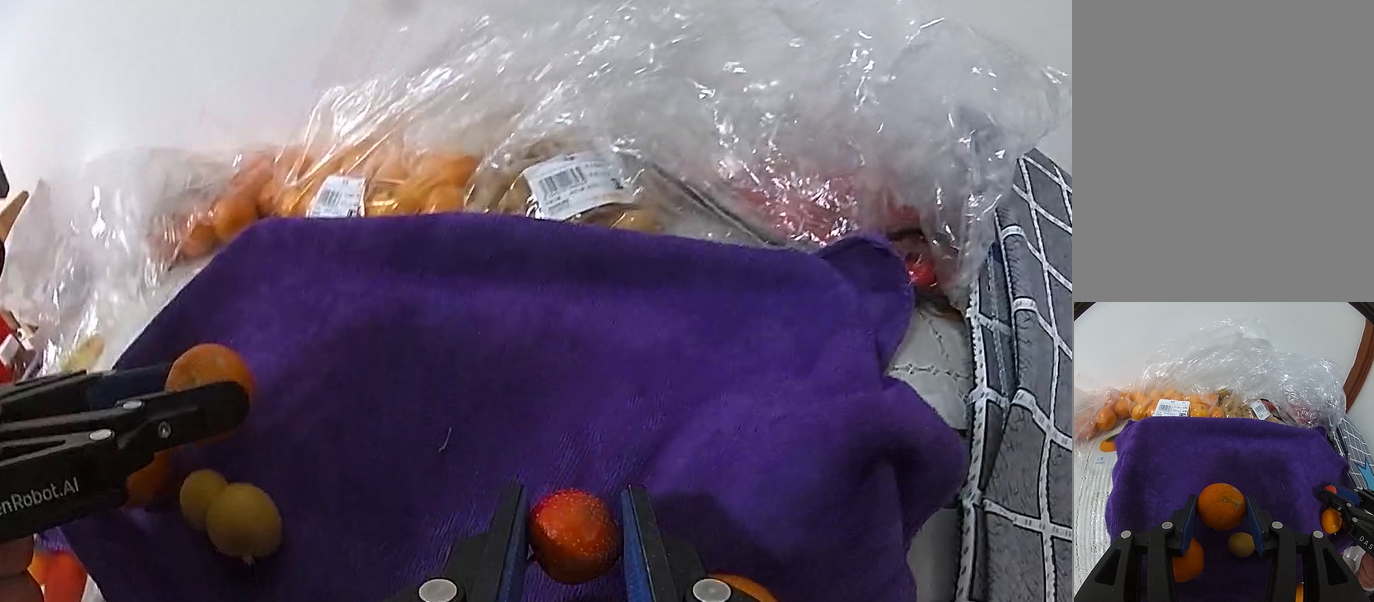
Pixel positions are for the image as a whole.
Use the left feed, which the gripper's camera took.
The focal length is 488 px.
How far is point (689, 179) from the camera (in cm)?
22.1
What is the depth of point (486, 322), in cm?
21.3
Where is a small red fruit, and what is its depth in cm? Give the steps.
Position in the image: (574, 535)
Endpoints: (564, 489), (585, 583)
Span in pixels = sqrt((585 - 564)**2 + (583 - 489)**2) = 96 px
Actual span ~ 2.3 cm
Depth = focal length * actual span / span in pixels = 488 * 2.3 / 96 = 11.7 cm
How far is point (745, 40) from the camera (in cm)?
19.8
